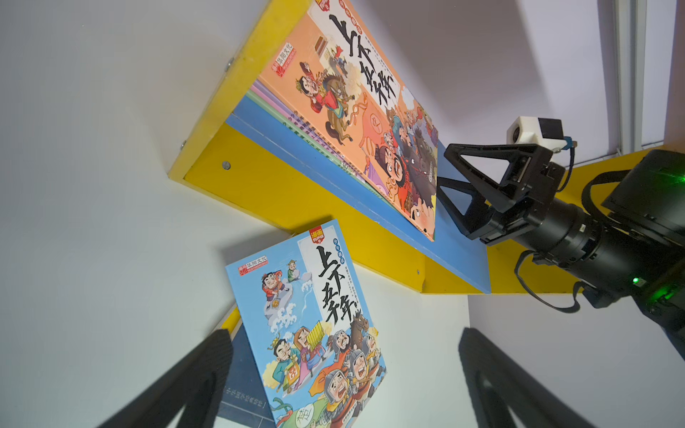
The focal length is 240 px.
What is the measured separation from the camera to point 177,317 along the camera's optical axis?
225 mm

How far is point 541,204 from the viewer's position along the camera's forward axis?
0.777 feet

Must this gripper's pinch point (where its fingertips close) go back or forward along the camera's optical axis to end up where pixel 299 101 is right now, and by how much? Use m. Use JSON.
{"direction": "forward", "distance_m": 0.078}

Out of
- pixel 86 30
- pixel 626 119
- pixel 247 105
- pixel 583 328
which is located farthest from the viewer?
pixel 583 328

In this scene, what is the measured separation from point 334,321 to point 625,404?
65.4 cm

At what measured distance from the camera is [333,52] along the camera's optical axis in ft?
0.67

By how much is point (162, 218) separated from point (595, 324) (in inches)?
33.85

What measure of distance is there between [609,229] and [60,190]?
0.50 m

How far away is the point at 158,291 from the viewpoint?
219mm

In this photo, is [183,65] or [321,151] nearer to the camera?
[321,151]

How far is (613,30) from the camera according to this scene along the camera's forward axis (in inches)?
15.94

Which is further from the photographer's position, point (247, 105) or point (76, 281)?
point (76, 281)

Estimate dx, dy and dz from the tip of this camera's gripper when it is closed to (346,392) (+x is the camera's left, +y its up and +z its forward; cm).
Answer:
(-0.3, -17.8, 21.6)

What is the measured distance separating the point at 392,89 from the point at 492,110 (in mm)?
434

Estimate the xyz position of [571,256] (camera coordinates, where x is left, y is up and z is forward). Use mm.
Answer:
(-238, -49, 250)

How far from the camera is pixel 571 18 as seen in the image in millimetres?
408

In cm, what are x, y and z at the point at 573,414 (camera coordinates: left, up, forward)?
(-5.5, -4.7, 5.8)

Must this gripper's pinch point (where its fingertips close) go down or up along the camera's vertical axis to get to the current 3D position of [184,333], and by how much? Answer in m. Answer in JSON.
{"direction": "down", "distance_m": 0.063}

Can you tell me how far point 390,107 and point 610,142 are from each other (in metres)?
0.71

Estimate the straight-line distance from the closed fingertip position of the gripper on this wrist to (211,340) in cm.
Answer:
4.9

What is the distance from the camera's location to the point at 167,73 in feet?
0.87

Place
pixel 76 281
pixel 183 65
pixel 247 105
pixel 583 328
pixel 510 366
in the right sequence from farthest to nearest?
1. pixel 583 328
2. pixel 183 65
3. pixel 76 281
4. pixel 247 105
5. pixel 510 366

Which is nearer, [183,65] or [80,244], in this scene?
[80,244]

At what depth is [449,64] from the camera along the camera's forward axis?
19.45 inches

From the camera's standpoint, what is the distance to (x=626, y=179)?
0.24 m

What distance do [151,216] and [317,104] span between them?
0.614 ft

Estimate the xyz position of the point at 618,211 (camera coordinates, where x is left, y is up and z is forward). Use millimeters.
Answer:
(-283, -6, 245)
